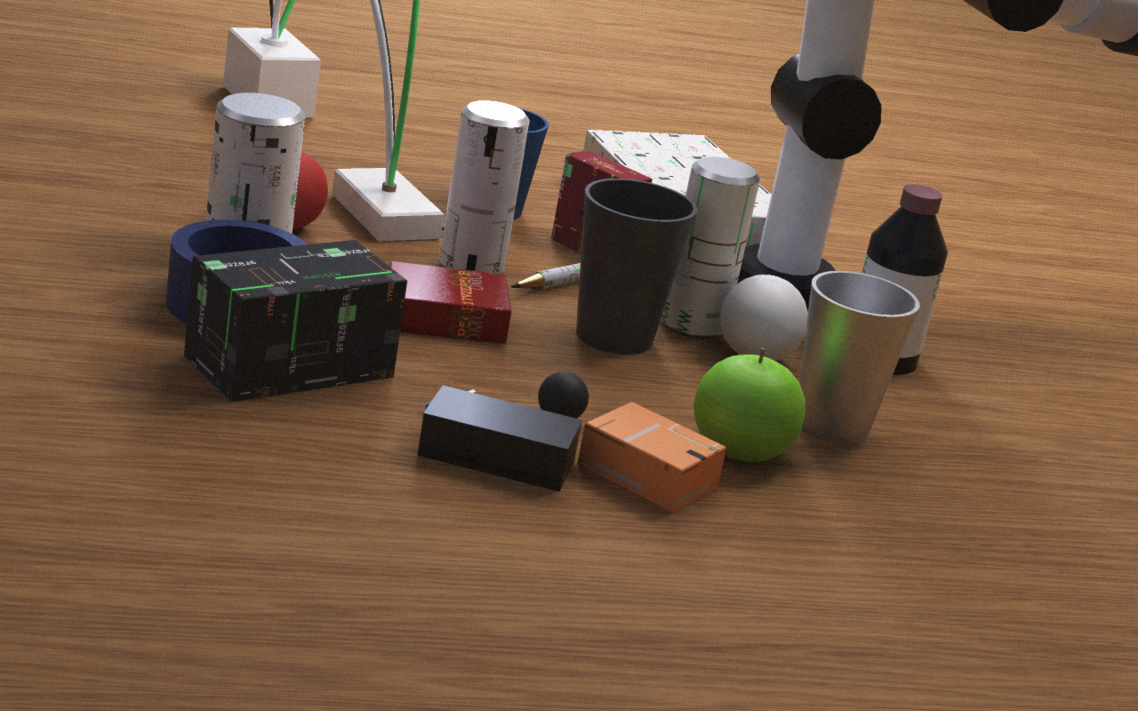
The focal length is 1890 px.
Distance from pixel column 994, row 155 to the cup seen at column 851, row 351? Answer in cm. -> 83 cm
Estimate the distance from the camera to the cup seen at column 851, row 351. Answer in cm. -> 130 cm
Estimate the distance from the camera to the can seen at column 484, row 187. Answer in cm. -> 146 cm
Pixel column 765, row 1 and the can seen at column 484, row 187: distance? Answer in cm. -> 117 cm
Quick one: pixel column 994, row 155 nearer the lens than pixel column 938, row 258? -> no
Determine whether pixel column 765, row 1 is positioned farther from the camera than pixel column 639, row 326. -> yes
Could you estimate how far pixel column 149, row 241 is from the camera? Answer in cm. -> 146 cm
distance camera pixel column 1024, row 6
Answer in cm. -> 143 cm
